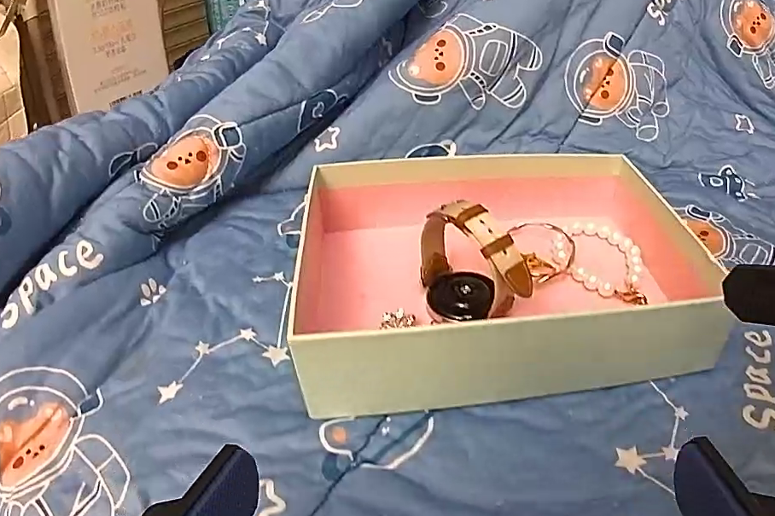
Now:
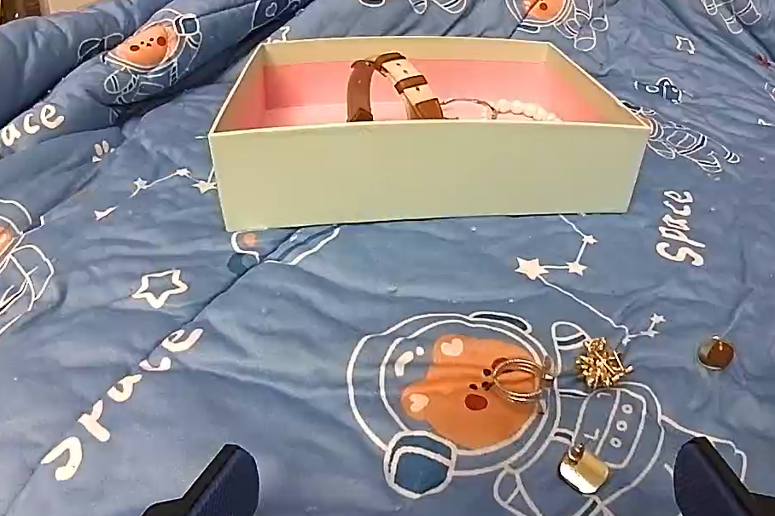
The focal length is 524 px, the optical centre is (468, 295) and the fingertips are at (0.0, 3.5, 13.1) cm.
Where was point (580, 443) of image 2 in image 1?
out of view
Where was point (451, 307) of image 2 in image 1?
out of view
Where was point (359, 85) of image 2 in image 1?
[434, 232]
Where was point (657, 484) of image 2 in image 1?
out of view
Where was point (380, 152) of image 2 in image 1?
[470, 347]
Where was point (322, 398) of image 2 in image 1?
out of view
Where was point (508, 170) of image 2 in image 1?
[604, 352]
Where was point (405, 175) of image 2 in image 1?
[497, 364]
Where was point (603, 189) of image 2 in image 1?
[693, 355]
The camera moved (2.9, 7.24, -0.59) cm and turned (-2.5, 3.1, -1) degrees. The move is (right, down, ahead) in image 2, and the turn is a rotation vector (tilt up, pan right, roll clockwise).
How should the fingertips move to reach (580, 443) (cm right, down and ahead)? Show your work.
In image 1: out of view, so can't triangulate
Depth: about 15.2 cm
Right of the camera: about 3.4 cm
Down from the camera: about 4.5 cm
Offset = (right, down, depth) - fingertips = (3.4, 4.5, 15.2) - (0.0, 3.5, 13.1) = (3.4, 1.0, 2.1) cm
Is that point where the fingertips would close? no
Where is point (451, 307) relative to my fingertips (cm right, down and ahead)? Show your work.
In image 1: out of view, so can't triangulate
Depth: about 19.3 cm
Right of the camera = (x - centre x) * depth / focal length = (451 - 468) * 19.3 / 524 = -0.6 cm
Down from the camera = (y - centre y) * depth / focal length = (307 - 295) * 19.3 / 524 = 0.4 cm
Offset = (right, down, depth) - fingertips = (-0.6, 0.4, 19.3) - (0.0, 3.5, 13.1) = (-0.6, -3.1, 6.2) cm
Is that point where the fingertips would close? no
